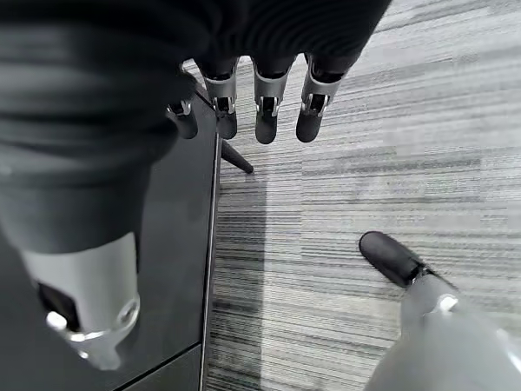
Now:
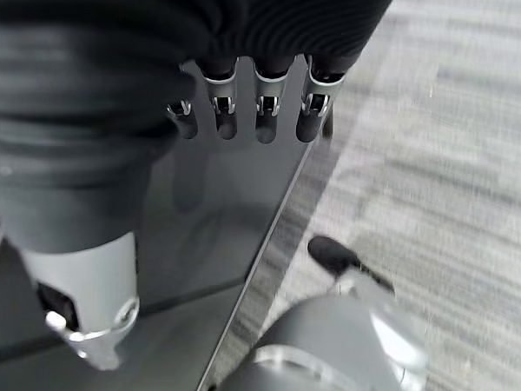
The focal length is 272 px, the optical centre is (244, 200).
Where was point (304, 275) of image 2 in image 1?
[281, 306]
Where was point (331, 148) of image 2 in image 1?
[256, 179]
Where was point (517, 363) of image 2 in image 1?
[498, 308]
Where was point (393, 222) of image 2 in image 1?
[333, 222]
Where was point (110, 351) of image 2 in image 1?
on the gripper
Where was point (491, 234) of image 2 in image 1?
[414, 199]
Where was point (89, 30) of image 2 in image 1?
on the gripper
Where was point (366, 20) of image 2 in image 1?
on the gripper
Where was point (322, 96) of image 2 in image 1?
on the gripper
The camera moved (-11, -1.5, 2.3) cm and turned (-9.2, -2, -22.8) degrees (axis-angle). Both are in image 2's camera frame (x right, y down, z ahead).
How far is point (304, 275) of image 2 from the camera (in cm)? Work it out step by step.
Match in image 1: (281, 306)
Lens distortion: small
Without the rotation = (281, 306) rotated by (9.2, 2, 22.8) degrees = (255, 267)
Disparity in x = 255 - 304 = -49 px
Pixels from centre = 255 - 244 = 11 px
Depth = (focal length · move right - pixels from centre · move ahead) / disparity = (272 · (-11) - 11 · 2.3) / (-49) = (-2992 - 25.3) / (-49) = -3017.3 / (-49) = 61.6 cm
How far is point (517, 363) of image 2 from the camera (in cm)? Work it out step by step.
Match in image 1: (498, 308)
Lens distortion: too large to triangulate
Estimated depth ≈ 44.6 cm
